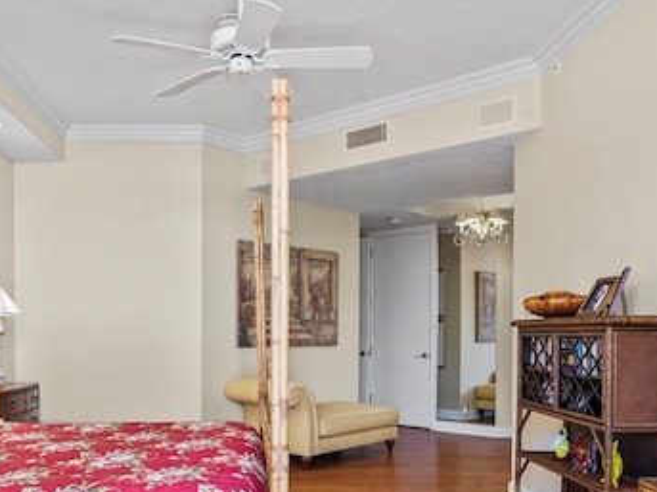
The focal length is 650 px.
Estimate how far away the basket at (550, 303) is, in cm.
329.1
